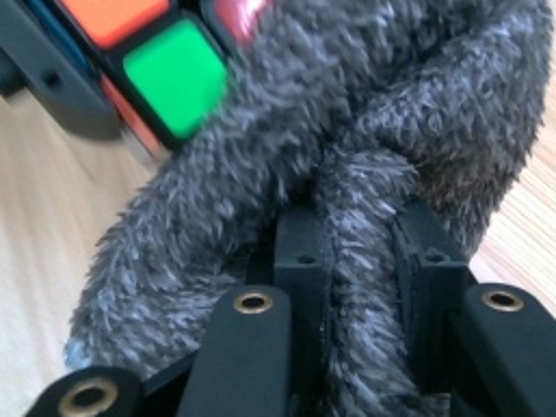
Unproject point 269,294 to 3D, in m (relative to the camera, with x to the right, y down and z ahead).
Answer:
(-0.001, 0.013, 0.070)

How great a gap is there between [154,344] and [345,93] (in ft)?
0.182

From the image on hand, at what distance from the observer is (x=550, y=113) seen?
265mm

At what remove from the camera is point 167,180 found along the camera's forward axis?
92 millimetres

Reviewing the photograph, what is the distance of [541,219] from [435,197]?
157mm

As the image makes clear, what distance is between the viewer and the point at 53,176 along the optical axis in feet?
0.769

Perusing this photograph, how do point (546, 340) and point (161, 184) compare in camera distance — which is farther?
point (161, 184)

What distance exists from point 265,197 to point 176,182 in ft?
0.056

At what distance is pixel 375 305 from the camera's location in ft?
0.262

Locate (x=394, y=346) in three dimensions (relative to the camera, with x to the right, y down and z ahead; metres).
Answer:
(0.020, 0.023, 0.078)

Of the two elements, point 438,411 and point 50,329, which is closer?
point 438,411

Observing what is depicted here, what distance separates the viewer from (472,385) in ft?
0.216

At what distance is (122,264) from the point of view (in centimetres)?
8.8

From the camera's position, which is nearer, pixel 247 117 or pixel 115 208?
pixel 247 117

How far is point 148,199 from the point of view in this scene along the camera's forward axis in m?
0.093

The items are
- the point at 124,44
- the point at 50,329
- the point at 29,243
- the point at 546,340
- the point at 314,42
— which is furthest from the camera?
the point at 29,243

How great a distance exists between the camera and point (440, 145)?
0.086 meters

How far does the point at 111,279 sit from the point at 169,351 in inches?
0.69

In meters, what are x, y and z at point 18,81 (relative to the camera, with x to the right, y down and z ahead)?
(-0.051, -0.025, 0.094)

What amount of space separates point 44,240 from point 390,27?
18.3 cm

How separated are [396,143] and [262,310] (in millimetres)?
40

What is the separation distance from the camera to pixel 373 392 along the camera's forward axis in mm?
75

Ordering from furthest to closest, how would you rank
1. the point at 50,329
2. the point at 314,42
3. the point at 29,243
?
the point at 29,243
the point at 50,329
the point at 314,42
